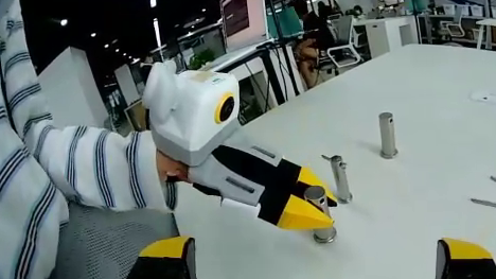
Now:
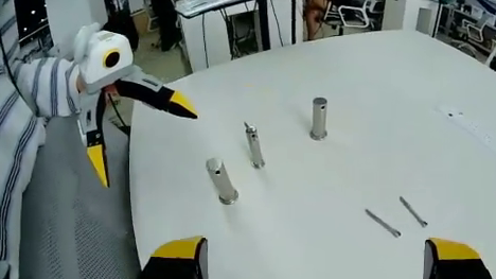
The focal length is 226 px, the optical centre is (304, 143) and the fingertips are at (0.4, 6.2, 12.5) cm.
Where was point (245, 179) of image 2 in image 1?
[339, 215]
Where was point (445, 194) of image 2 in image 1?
out of view
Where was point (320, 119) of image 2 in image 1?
[389, 134]
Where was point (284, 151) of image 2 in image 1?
[365, 177]
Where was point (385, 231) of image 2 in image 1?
[495, 209]
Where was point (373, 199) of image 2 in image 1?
[469, 187]
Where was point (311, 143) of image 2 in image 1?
[386, 163]
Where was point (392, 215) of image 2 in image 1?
[491, 194]
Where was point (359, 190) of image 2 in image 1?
[452, 184]
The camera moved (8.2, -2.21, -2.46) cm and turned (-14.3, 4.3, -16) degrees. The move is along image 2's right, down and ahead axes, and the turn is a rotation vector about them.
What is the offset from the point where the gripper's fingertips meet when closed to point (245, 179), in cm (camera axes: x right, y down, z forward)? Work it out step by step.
Same point in image 1: (339, 215)
Lens distortion: small
Without the rotation = (339, 215) rotated by (14.3, -4.3, 16) degrees = (308, 161)
Shift in x = 308 - 245 = 63 px
Pixels from centre = 308 - 304 = 4 px
Depth = (focal length · move right - pixels from centre · move ahead) / shift = (226 · 8.2 - 4 · (-2.46)) / 63 = (1853.2 - (-9.84)) / 63 = 1863.04 / 63 = 29.6 cm
Right of the camera ≈ -8.0 cm
Down from the camera ≈ 4.8 cm
From the fingertips = (right, down, depth) - fingertips = (-8.0, 4.8, 29.6) - (0.4, 6.2, 12.5) = (-8.4, -1.4, 17.1) cm
Between the fingers? no
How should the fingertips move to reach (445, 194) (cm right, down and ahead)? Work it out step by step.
Same point in image 1: out of view, so can't triangulate
Estimated depth ≈ 26.6 cm
Right of the camera ≈ 19.7 cm
Down from the camera ≈ 7.1 cm
From the fingertips = (right, down, depth) - fingertips = (19.7, 7.1, 26.6) - (0.4, 6.2, 12.5) = (19.3, 0.9, 14.1) cm
Between the fingers? no
